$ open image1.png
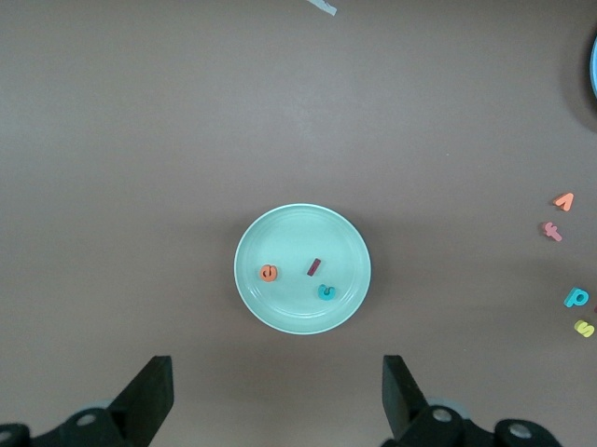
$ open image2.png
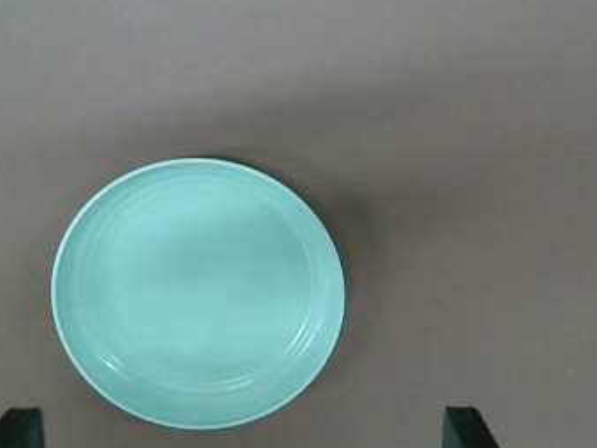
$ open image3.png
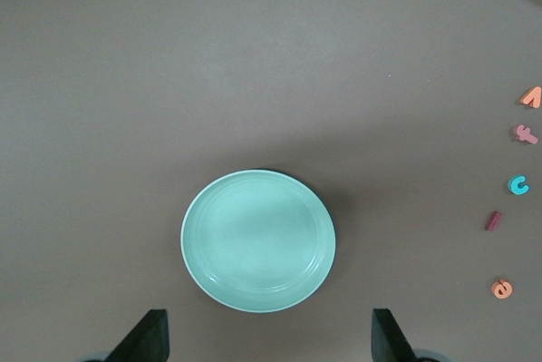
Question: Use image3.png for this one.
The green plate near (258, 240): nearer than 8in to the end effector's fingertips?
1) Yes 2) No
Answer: 2)

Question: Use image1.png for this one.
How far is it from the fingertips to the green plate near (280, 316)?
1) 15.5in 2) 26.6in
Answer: 1)

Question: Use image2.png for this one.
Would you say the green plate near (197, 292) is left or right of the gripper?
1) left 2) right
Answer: 1)

